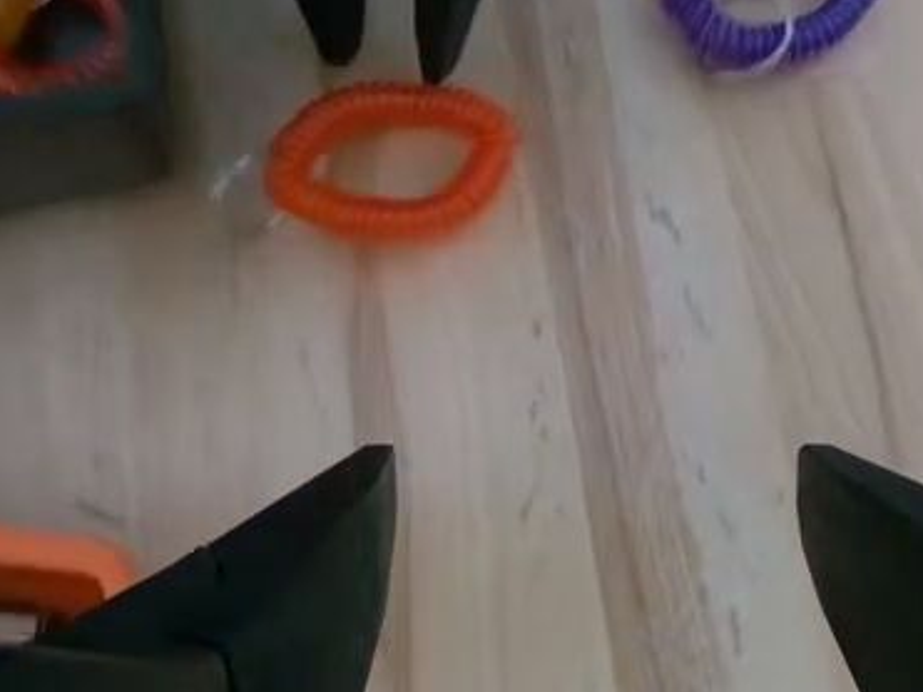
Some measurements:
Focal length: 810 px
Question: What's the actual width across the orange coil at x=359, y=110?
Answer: 0.037 m

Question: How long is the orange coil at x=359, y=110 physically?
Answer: 0.054 m

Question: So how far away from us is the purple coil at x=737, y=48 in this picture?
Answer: 0.193 m

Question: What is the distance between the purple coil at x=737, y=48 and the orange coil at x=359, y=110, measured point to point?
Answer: 0.091 m

